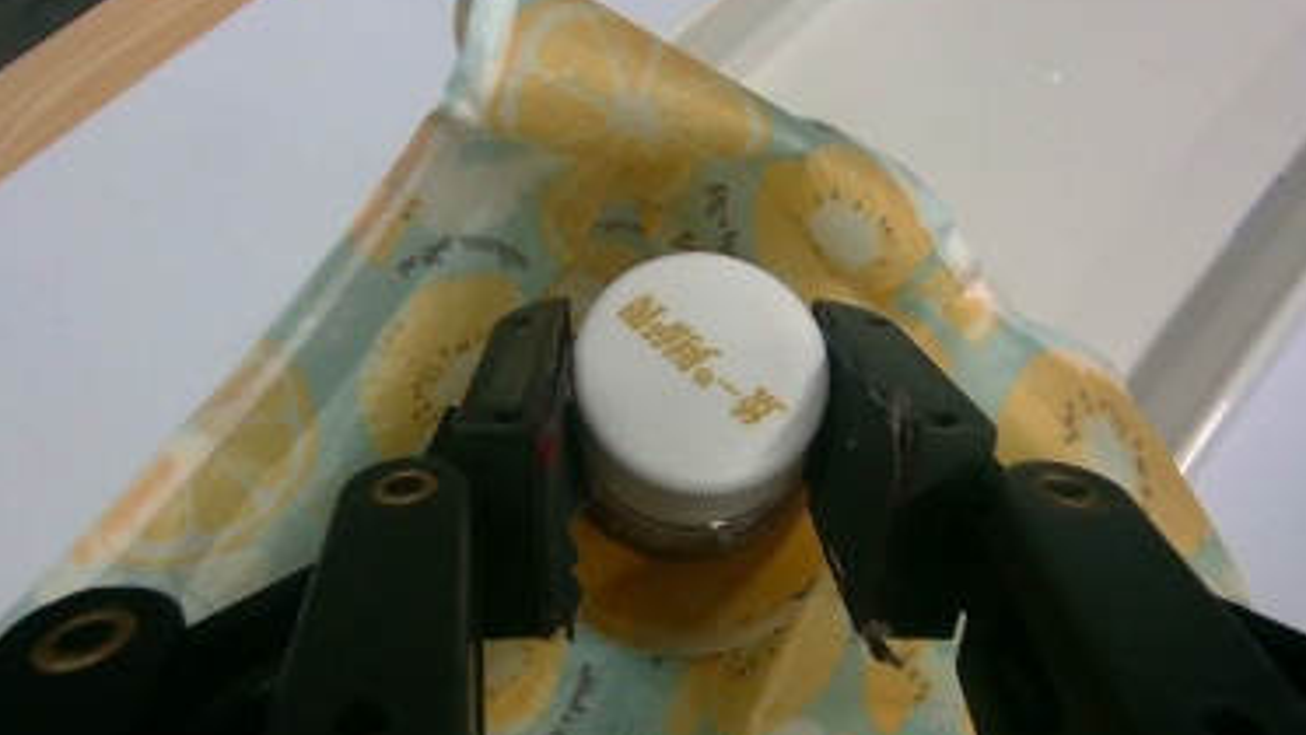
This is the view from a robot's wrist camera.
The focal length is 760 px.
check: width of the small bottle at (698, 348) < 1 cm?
No
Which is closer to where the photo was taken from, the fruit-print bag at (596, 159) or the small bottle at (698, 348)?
small bottle
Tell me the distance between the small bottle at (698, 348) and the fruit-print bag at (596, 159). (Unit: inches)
2.5
